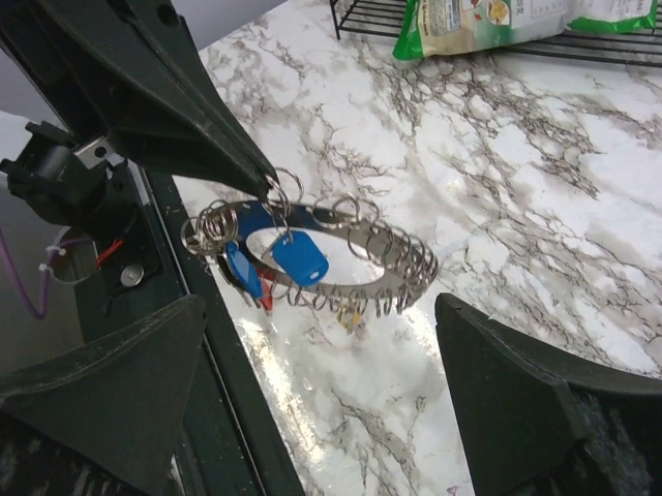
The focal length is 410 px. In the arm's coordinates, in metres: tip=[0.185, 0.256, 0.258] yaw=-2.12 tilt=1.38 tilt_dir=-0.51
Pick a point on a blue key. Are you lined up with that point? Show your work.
Blue key: at (295, 252)
Where the gripper would land if lowered vertically: (385, 401)
Error right in the picture ≈ -0.025 m
Error up in the picture ≈ 0.050 m
Picture right, in the arm's axes = (cos(yaw), sin(yaw)) = (cos(-2.12), sin(-2.12)) = (-0.522, -0.853)
Picture up, in the arm's axes = (-sin(yaw), cos(yaw)) = (0.853, -0.522)
Move = error right × picture right + error up × picture up = -0.025 × (-0.522, -0.853) + 0.050 × (0.853, -0.522) = (0.056, -0.005) m
Goal = tip + move = (0.185, 0.256) + (0.056, -0.005) = (0.241, 0.251) m
Length of the move = √(0.056² + (-0.005)²) = 0.056 m
Lined up (within 0.02 m)? 0.056 ≥ 0.02, so no
